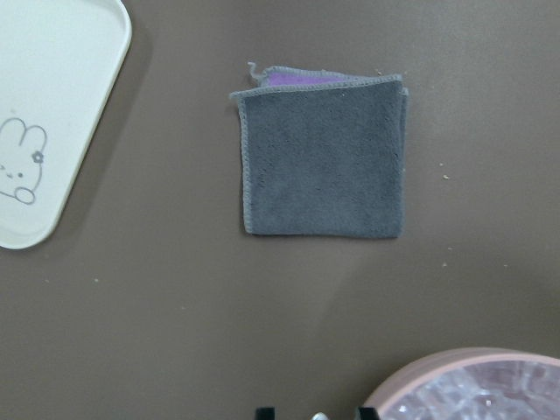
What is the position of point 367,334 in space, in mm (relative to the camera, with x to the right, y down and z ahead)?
(67, 99, 317)

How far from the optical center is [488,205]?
12.41 inches

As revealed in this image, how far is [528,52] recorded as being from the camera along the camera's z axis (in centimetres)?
31.6

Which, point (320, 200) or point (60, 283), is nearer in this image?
point (320, 200)

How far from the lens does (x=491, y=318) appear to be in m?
0.31

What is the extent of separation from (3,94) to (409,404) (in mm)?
392

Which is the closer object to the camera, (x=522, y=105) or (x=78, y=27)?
(x=522, y=105)

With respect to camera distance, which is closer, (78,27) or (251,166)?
(251,166)

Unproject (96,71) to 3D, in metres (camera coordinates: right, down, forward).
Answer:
(-0.153, -0.114, 0.335)

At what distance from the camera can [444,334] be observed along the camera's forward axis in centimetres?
31.3

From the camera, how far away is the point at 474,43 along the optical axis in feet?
1.05

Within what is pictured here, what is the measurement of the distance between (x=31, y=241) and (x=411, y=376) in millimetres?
300

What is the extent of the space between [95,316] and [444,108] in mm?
326

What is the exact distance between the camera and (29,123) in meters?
0.34

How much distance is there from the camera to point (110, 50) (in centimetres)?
33.5

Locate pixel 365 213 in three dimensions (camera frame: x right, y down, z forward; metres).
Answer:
(0.064, 0.003, 0.309)

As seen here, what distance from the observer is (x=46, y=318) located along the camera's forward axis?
332 millimetres

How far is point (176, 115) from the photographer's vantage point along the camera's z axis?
0.33 meters

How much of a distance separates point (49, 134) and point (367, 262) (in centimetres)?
28.1

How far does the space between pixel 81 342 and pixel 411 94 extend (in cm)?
33.3

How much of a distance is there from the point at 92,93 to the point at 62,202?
0.09 m
